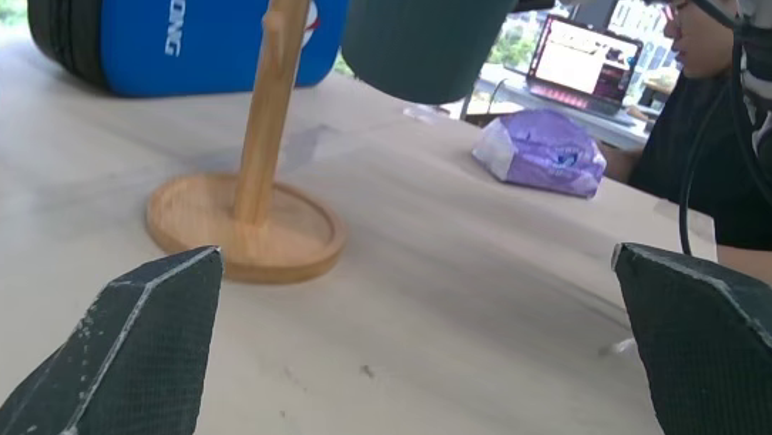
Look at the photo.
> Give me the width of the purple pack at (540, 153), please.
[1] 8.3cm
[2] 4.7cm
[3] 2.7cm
1
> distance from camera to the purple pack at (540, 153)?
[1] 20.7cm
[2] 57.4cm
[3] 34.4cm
2
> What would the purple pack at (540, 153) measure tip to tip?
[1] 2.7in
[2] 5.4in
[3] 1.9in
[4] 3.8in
2
